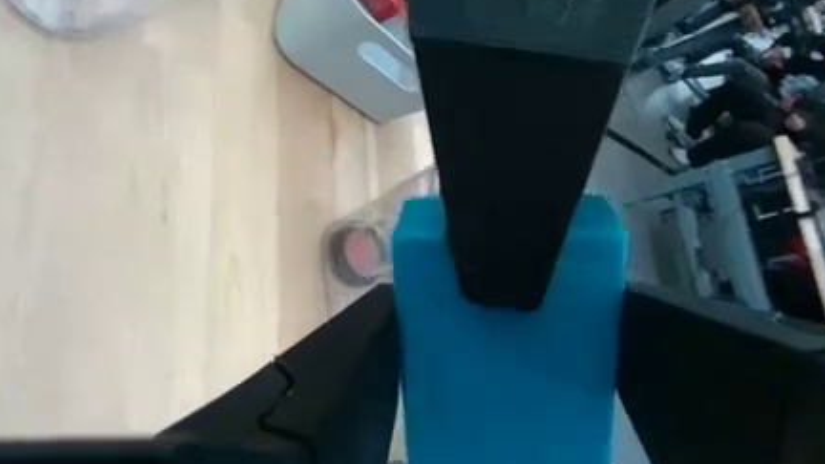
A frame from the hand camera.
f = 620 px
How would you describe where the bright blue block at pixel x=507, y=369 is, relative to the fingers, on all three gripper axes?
0.2 cm to the left / 0.3 cm down / 1.4 cm back.
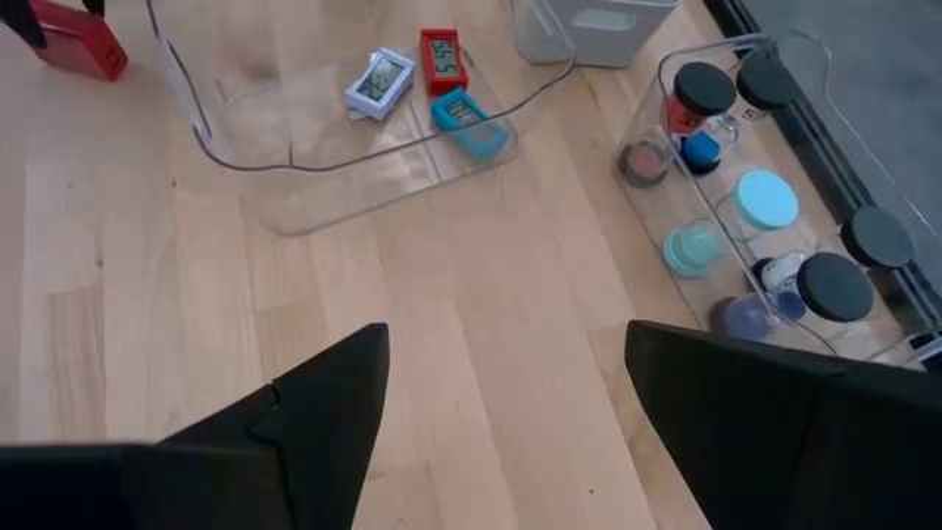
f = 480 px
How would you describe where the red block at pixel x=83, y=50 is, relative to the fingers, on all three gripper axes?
30.5 cm to the left / 8.0 cm up / 29.8 cm forward.
